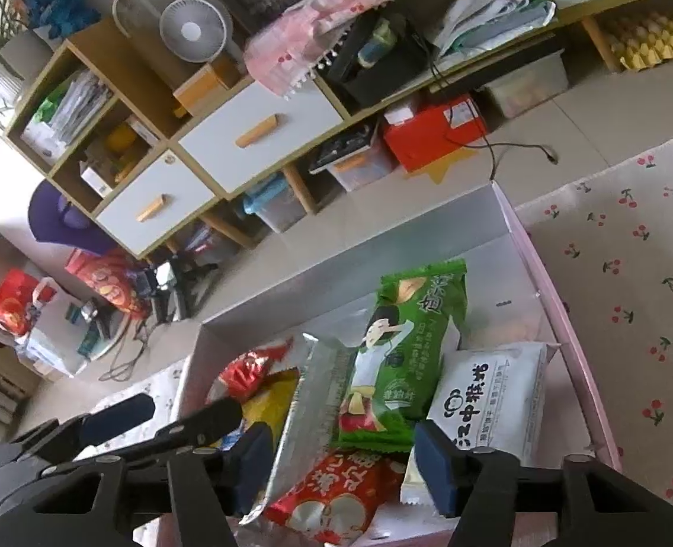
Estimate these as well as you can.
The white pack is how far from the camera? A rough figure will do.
17 centimeters

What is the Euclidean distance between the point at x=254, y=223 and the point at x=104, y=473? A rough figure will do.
124 centimeters

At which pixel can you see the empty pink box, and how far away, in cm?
no empty pink box in this image

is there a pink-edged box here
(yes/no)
yes

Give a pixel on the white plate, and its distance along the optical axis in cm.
no white plate visible

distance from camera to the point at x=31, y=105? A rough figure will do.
94 centimeters

